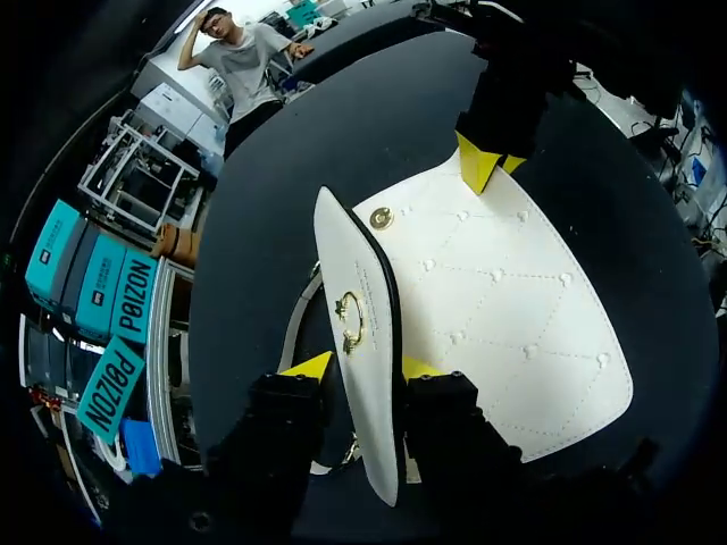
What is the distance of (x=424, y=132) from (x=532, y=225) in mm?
174

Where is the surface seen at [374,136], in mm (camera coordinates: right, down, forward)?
(14, -165, 266)

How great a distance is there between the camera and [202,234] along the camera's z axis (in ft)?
1.444

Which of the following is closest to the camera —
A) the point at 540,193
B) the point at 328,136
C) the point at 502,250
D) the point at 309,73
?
the point at 502,250

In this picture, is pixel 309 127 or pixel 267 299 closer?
pixel 267 299

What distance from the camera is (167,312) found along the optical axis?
64.5 cm

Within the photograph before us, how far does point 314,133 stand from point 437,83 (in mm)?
211

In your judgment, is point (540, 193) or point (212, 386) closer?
point (540, 193)

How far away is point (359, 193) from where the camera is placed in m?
0.241

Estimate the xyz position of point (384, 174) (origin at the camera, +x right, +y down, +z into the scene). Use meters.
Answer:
(0.022, -0.099, 0.234)

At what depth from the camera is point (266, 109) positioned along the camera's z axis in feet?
3.468

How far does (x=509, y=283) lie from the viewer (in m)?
0.121

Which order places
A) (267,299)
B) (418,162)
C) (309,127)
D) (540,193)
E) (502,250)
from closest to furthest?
1. (502,250)
2. (540,193)
3. (418,162)
4. (267,299)
5. (309,127)

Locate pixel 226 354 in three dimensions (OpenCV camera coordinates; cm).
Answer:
(-17.9, 11.1, 26.5)

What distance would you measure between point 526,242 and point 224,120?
4.949 m

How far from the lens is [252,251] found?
30.4cm

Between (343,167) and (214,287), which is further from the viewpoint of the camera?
(214,287)

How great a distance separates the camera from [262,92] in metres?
1.045

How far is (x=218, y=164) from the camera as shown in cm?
284.1

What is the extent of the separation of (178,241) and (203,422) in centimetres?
78.9

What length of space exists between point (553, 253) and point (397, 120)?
0.245 m

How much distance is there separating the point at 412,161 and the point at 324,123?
0.706 ft

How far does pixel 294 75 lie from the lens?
0.693m
